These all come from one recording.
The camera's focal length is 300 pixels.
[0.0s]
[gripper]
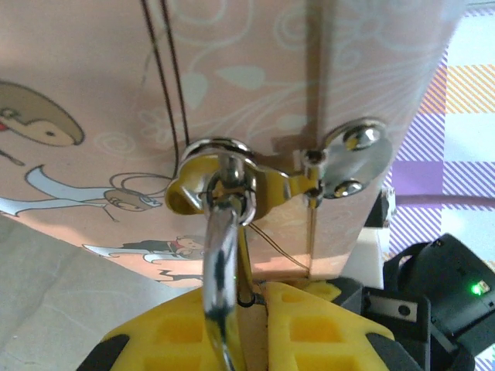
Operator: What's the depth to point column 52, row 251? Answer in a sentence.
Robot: From the lens, point column 52, row 251 is about 4.9 in away.
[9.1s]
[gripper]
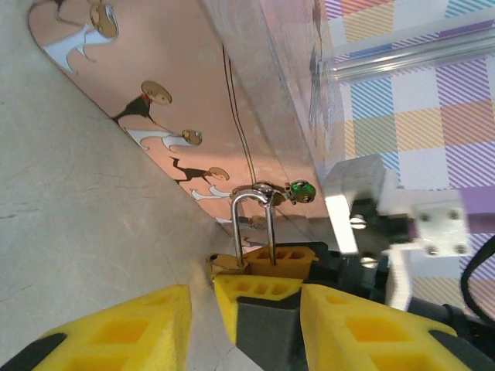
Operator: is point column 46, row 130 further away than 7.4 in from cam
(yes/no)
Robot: no
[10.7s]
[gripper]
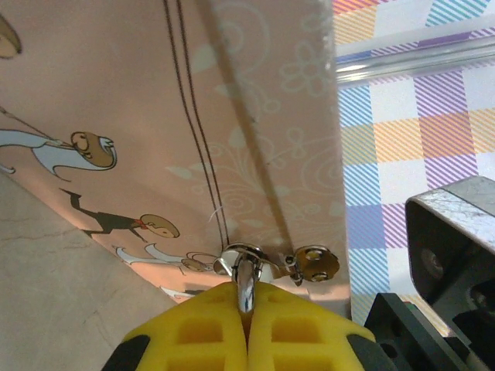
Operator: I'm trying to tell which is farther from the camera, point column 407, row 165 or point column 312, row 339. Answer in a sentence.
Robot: Given point column 407, row 165 and point column 312, row 339, the farther one from the lens is point column 407, row 165.
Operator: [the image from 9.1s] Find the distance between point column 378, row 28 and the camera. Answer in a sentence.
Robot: From the lens, point column 378, row 28 is about 23.6 in away.
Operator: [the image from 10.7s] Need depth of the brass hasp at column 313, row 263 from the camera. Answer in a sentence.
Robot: The brass hasp at column 313, row 263 sits 3.3 in from the camera.
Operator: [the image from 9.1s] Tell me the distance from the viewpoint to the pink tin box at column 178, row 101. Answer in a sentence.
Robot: The camera's distance to the pink tin box at column 178, row 101 comes out to 4.9 in.
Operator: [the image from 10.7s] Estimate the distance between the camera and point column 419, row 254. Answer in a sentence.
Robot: Along the camera's viewing axis, point column 419, row 254 is 4.1 in out.
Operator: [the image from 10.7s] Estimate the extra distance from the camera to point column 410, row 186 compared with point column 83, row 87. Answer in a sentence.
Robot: The depth of point column 410, row 186 minus the depth of point column 83, row 87 comes out to 21.8 in.
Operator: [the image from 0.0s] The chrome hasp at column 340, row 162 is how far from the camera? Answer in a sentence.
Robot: By my estimate, the chrome hasp at column 340, row 162 is 2.4 in from the camera.
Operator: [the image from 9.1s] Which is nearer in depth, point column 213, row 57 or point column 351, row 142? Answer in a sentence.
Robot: Depth-wise, of point column 213, row 57 and point column 351, row 142, the nearer is point column 213, row 57.
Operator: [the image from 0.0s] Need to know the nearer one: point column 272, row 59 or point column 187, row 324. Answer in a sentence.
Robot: From the camera's viewpoint, the closer of point column 272, row 59 and point column 187, row 324 is point column 272, row 59.
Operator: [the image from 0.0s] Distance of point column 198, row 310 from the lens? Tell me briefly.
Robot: Point column 198, row 310 sits 2.9 in from the camera.
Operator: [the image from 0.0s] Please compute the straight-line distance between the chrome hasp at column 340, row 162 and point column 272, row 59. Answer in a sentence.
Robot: The estimated distance from point column 272, row 59 to the chrome hasp at column 340, row 162 is 1.0 in.
